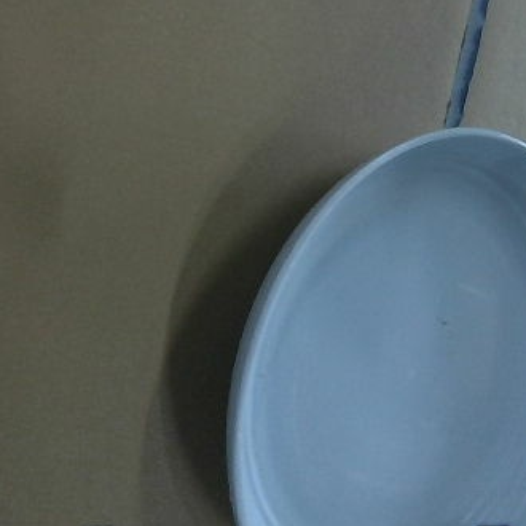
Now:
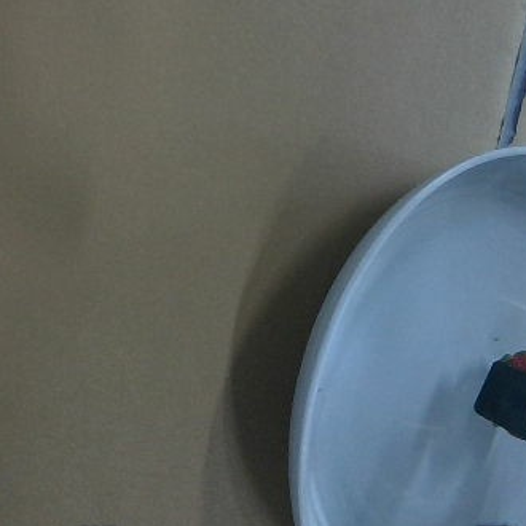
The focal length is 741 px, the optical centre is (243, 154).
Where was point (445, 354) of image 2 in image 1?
[391, 339]
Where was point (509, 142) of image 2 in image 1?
[455, 124]
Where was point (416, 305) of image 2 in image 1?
[360, 289]
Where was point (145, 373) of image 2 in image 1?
[74, 361]
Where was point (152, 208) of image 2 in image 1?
[78, 192]
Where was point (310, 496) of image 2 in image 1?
[248, 484]
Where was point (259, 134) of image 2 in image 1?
[191, 116]
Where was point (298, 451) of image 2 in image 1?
[232, 438]
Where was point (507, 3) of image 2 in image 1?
out of view
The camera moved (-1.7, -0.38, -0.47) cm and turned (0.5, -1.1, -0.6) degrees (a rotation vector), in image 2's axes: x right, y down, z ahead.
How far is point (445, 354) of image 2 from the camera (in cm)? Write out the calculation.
Same point in image 1: (391, 339)
Lens distortion: small
With the camera's turn undone = (391, 339) rotated by (-0.5, 1.1, 0.6) degrees = (404, 348)
Shift in x = 404 - 445 = -41 px
Pixels from centre = 404 - 243 = 161 px
Depth = (focal length × move right - pixels from centre × move ahead) / shift = (741 × (-1.7) - 161 × (-0.47)) / (-41) = (-1259.7 - (-75.67)) / (-41) = -1184.03 / (-41) = 28.9 cm
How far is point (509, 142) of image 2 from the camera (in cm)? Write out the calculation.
Same point in image 1: (455, 124)
Lens distortion: small
With the camera's turn undone = (455, 124) rotated by (-0.5, 1.1, 0.6) degrees = (471, 133)
Shift in x = 471 - 509 = -38 px
Pixels from centre = 471 - 243 = 228 px
Depth = (focal length × move right - pixels from centre × move ahead) / shift = (741 × (-1.7) - 228 × (-0.47)) / (-38) = (-1259.7 - (-107.16)) / (-38) = -1152.54 / (-38) = 30.3 cm
